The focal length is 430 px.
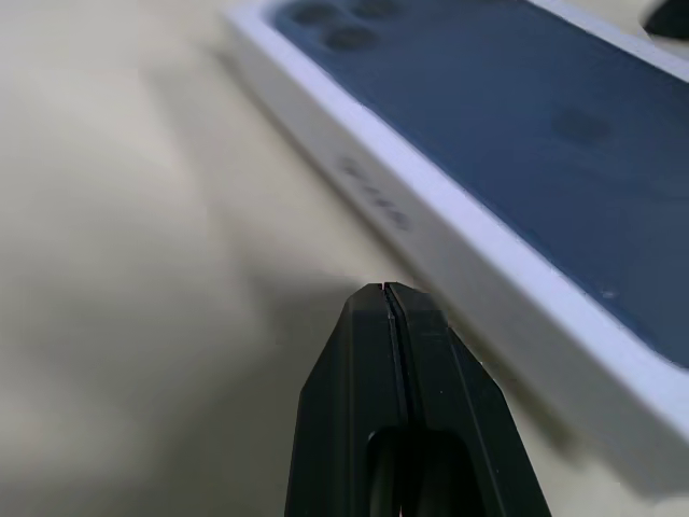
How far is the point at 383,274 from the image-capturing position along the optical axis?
10.9 cm

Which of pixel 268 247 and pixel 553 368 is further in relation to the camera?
pixel 268 247

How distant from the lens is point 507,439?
0.188 ft

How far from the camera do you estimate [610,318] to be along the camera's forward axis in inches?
2.83

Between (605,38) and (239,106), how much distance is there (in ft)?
0.35

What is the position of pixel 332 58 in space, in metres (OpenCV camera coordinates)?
(-0.004, -0.054, 0.111)

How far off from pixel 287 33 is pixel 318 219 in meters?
0.05

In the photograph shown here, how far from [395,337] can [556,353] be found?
29 mm

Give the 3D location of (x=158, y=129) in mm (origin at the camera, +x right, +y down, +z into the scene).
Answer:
(-54, -38, 120)

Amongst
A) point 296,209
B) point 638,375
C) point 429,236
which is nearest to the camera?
point 638,375

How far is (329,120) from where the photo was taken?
0.10m

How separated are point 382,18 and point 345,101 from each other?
0.04 meters

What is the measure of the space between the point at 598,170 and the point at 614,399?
1.91 inches

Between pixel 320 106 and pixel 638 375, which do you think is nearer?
pixel 638 375

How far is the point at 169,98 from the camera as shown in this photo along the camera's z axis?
128 mm

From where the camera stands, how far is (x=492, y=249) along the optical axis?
7.8 cm

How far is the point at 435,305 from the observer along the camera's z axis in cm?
7.7

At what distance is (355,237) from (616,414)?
0.07 metres

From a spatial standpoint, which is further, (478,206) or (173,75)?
(173,75)

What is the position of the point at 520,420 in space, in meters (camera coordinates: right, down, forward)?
(0.038, 0.035, 0.092)

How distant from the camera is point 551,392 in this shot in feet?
0.26

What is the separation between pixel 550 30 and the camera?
117mm

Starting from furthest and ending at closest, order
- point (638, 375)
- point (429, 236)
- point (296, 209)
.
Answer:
point (296, 209), point (429, 236), point (638, 375)
